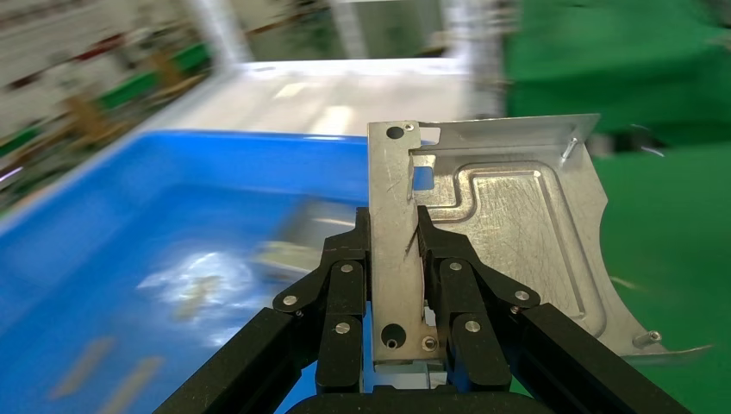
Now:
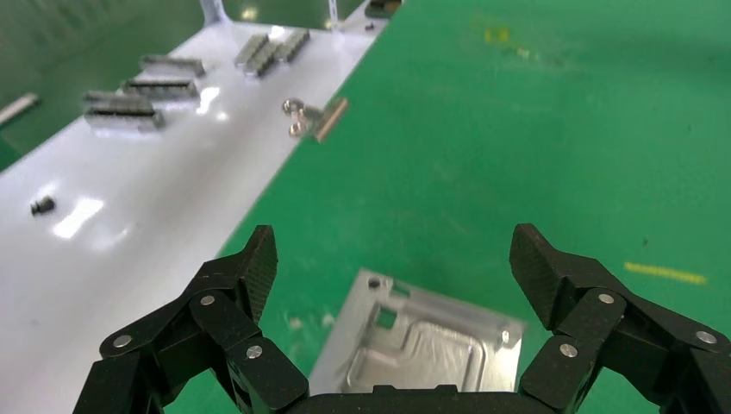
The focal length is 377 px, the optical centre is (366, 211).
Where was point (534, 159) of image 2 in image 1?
out of view
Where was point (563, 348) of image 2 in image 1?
on the gripper
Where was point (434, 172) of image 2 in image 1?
out of view
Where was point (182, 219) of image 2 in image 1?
out of view
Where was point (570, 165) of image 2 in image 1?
out of view
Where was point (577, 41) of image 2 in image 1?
[673, 275]
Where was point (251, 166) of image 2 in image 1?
out of view
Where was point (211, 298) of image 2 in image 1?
on the gripper
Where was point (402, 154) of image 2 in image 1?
out of view
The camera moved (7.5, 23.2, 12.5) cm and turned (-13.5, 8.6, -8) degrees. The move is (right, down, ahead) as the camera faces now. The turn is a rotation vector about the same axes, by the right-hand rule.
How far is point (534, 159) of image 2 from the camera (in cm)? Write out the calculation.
Match in image 1: out of view, so can't triangulate
Depth ≈ 35.2 cm
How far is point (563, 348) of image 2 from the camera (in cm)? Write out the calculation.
Match in image 1: it moves with the camera, so can't triangulate
Depth ≈ 8.7 cm
